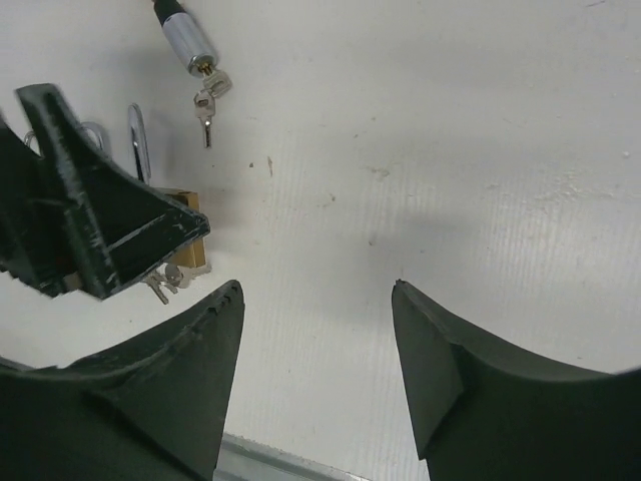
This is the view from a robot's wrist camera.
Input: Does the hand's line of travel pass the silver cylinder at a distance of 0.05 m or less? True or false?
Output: False
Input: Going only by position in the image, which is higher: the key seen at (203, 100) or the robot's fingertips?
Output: In the image, the key seen at (203, 100) appears higher than the robot's fingertips.
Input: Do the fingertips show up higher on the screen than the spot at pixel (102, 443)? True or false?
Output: True.
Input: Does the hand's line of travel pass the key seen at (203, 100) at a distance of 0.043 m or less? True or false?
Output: False
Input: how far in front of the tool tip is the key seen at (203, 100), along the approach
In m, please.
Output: That'd be 0.20 m.
